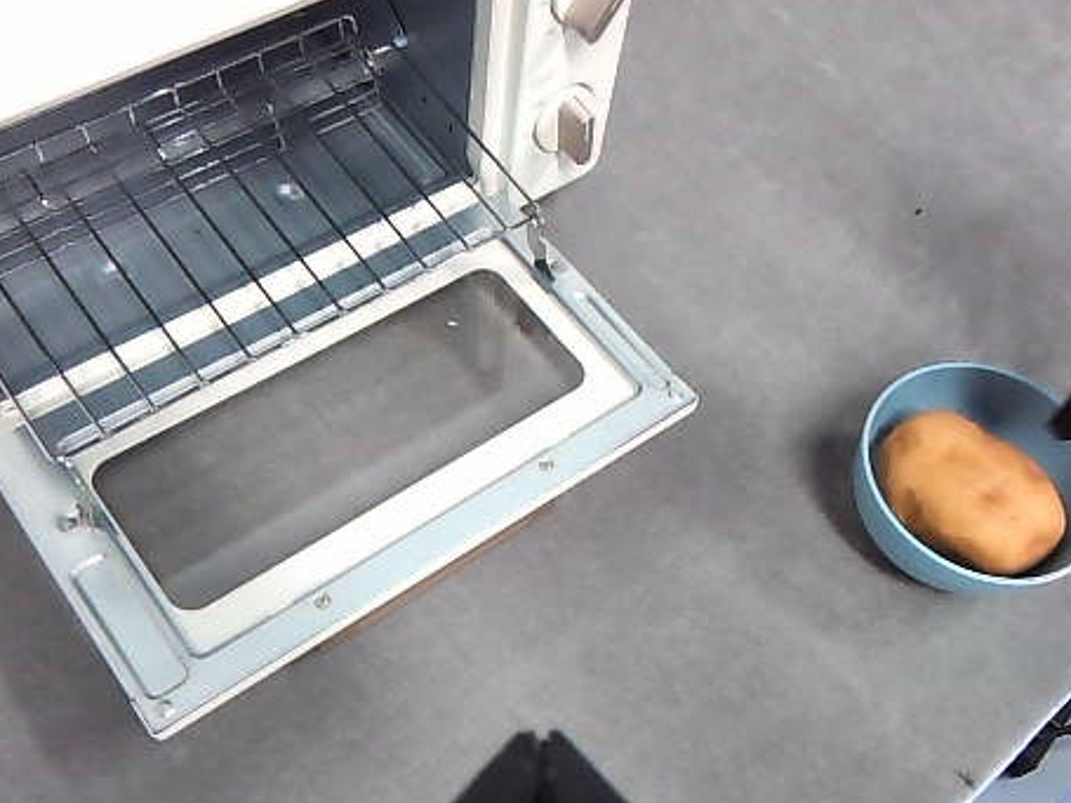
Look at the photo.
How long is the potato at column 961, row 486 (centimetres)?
approximately 9.4 cm
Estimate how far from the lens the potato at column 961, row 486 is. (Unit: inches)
approximately 19.9 in
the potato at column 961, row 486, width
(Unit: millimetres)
approximately 62 mm
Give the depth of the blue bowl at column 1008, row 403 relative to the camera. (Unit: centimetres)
approximately 54.0 cm
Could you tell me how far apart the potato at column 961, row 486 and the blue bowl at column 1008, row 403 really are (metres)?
approximately 0.067 m
